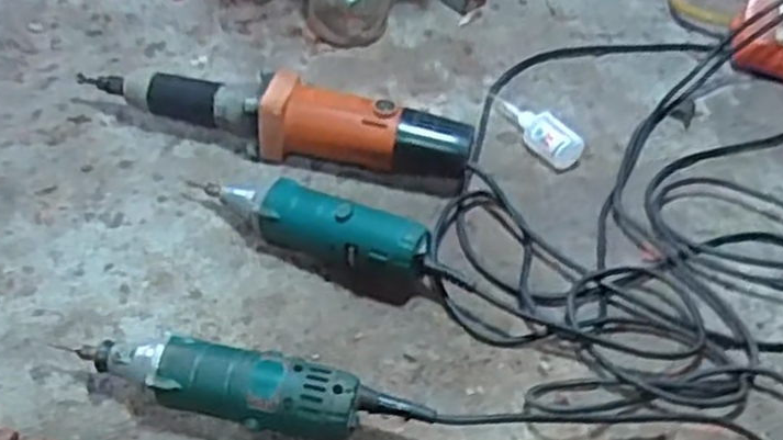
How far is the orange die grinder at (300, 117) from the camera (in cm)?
81.3
